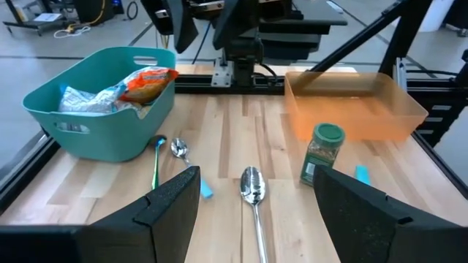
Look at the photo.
**Question:** Based on this wrist cam shot, is the packets at pixel (139, 82) left of where the TCP is now?
A) No B) Yes
**Answer:** B

**Question:** In the approach direction, what's the distance between the fingertips and the packets at pixel (139, 82)?
A) 713 millimetres B) 351 millimetres C) 1449 millimetres
**Answer:** B

